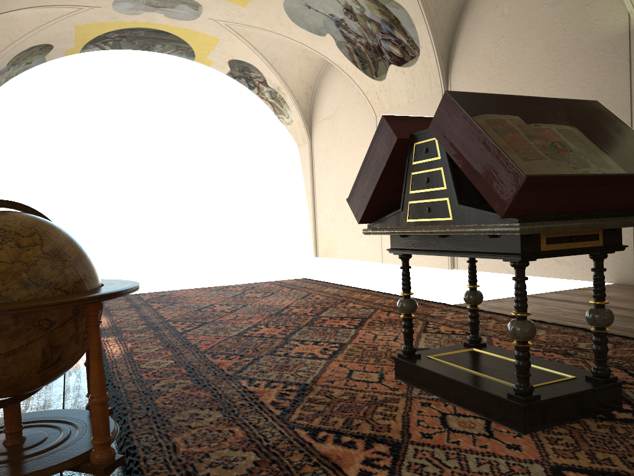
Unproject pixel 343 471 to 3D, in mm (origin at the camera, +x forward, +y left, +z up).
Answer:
(2696, -132, -1094)

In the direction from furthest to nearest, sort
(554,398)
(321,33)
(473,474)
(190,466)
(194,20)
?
(194,20)
(321,33)
(554,398)
(190,466)
(473,474)

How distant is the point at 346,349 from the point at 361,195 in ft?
5.90

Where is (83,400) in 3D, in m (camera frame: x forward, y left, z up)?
(4.15, 1.76, -1.14)

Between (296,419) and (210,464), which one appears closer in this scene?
(210,464)

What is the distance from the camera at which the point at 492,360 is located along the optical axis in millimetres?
3960

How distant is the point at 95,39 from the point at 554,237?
17.7 metres

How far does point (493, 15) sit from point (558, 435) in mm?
10426

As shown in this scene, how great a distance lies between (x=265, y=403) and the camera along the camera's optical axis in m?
3.79

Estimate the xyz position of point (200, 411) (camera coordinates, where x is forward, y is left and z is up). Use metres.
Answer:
(3.70, 0.78, -1.09)

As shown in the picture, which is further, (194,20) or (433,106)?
(194,20)

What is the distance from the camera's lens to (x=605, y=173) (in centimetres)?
285

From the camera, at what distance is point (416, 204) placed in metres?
3.64

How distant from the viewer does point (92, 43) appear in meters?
17.5

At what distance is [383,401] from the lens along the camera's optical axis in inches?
146

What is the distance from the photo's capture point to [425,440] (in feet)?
9.94

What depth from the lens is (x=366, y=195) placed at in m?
4.05

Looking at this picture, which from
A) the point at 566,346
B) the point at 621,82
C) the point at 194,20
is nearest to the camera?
the point at 566,346

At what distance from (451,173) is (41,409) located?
10.9 ft

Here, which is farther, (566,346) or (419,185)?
(566,346)

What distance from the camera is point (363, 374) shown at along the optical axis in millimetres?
4395

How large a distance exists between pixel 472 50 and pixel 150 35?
1063 centimetres

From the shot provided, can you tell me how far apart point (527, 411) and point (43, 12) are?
1569 cm
